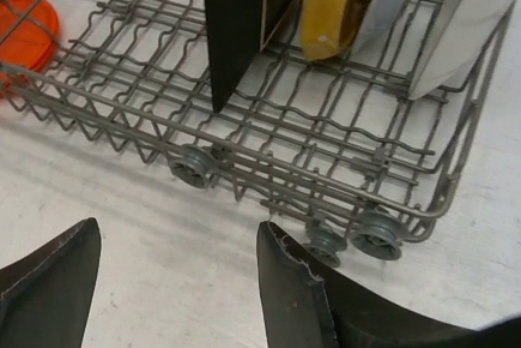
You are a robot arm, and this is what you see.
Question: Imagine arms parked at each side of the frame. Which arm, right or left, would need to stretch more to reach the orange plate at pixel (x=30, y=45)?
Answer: right

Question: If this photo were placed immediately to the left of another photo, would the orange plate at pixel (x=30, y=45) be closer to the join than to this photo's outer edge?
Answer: no

